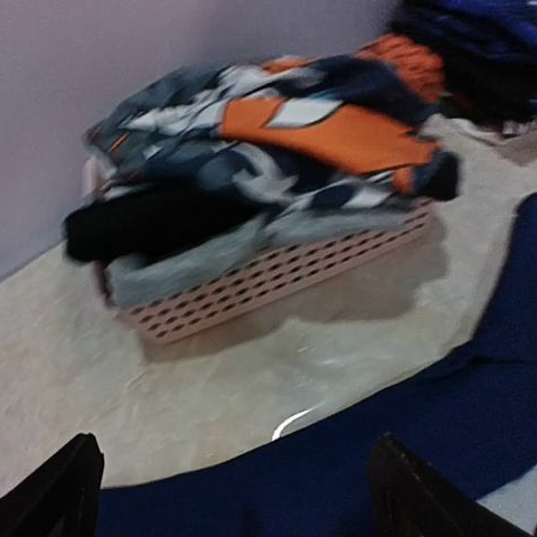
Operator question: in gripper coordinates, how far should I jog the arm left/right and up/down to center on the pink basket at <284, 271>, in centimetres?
right: 3.8 cm, then down: 3.9 cm
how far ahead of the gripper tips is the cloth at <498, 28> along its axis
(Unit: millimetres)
285 mm
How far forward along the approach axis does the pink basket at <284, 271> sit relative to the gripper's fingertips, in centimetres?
19.6 cm
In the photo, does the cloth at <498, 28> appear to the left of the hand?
no
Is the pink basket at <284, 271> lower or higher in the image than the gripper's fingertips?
higher
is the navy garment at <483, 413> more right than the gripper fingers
yes
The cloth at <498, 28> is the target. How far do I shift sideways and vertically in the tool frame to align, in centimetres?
right: 26.8 cm, then up: 19.0 cm
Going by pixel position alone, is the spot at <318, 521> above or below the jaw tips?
below
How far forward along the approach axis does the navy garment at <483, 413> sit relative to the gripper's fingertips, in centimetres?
9.5 cm
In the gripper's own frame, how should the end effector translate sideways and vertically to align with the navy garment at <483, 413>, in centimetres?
right: 18.3 cm, then down: 10.7 cm
